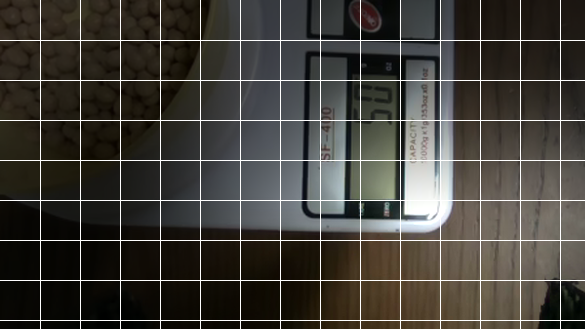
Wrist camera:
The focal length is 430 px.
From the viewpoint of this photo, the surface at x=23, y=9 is 169 mm away.
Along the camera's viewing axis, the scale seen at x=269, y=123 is 177 mm out.
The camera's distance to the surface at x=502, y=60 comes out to 181 mm.
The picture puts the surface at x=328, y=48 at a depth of 176 mm.
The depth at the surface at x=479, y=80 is 182 mm.
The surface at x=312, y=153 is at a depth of 174 mm.
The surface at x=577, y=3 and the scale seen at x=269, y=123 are 149 mm apart.
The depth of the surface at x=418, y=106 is 171 mm.
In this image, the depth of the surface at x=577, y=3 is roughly 176 mm.
